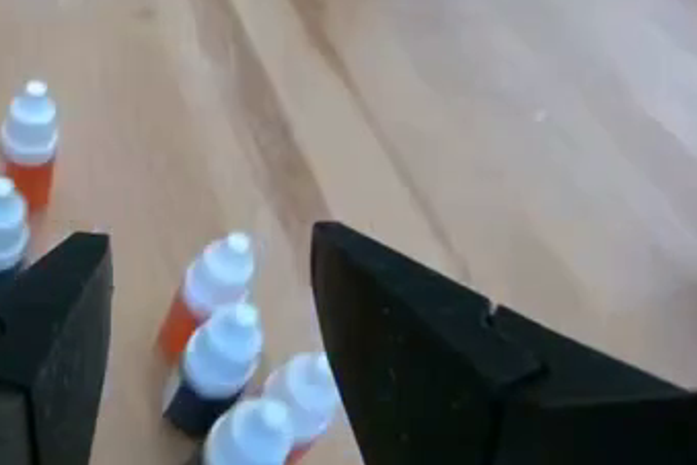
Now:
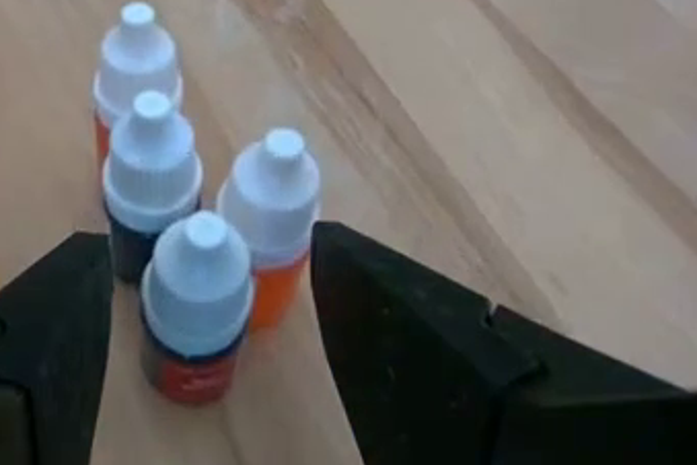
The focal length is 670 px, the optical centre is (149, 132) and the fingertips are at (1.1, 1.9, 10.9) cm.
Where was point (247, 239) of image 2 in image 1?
[287, 423]
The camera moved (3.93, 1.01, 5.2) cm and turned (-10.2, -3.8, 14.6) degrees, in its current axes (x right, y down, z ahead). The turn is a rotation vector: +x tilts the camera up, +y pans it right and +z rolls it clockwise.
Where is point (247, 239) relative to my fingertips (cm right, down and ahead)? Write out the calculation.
In image 1: (287, 423)
Lens distortion: small
With the camera's turn undone = (287, 423) rotated by (10.2, 3.8, -14.6) degrees = (377, 248)
Shift in x = 377 - 247 = 130 px
Pixels from centre = 377 - 149 = 228 px
Depth = (focal length * move right - pixels from centre * move ahead) / shift = (670 * 3.93 - 228 * 5.2) / 130 = (2633.1 - 1185.6) / 130 = 1447.5 / 130 = 11.1 cm
Right of the camera = (x - centre x) * depth / focal length = (247 - 149) * 11.1 / 670 = 1.6 cm
Down from the camera = (y - centre y) * depth / focal length = (239 - 132) * 11.1 / 670 = 1.8 cm
From the fingertips = (right, down, depth) - fingertips = (1.6, 1.8, 11.1) - (1.1, 1.9, 10.9) = (0.5, -0.1, 0.2) cm
Between the fingers? yes
